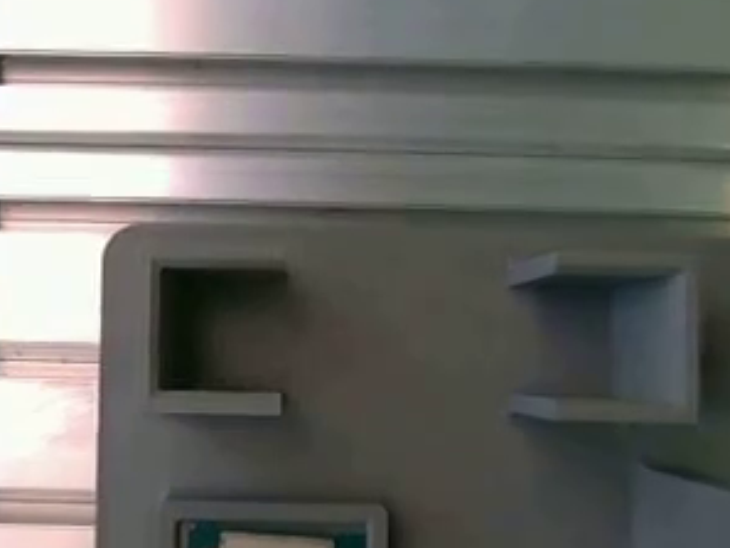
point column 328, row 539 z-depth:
24.1 centimeters.
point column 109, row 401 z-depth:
25.1 centimeters.
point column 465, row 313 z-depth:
26.3 centimeters.
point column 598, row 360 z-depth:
26.5 centimeters.
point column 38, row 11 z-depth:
26.3 centimeters.
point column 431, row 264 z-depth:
26.3 centimeters.
